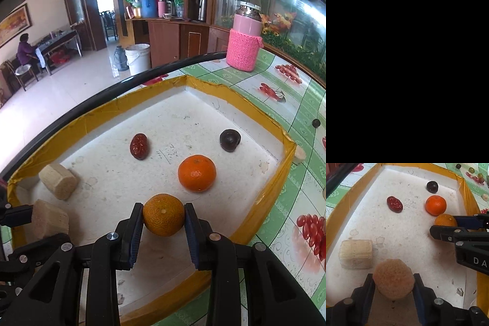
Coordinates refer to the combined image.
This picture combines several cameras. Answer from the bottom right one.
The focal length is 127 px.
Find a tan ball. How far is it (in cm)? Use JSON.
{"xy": [393, 281], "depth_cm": 10.2}
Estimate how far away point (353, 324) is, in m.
0.062
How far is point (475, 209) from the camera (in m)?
0.172
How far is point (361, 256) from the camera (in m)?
0.119
